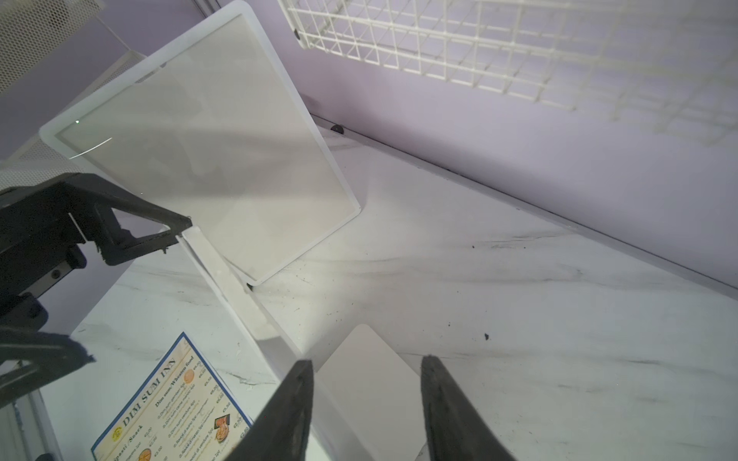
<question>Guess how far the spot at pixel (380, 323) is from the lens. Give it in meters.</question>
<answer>0.385 m</answer>
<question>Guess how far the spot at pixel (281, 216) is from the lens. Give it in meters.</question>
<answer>0.400 m</answer>
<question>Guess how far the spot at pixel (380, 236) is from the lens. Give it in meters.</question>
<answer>0.440 m</answer>
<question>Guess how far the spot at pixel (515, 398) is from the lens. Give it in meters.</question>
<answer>0.311 m</answer>
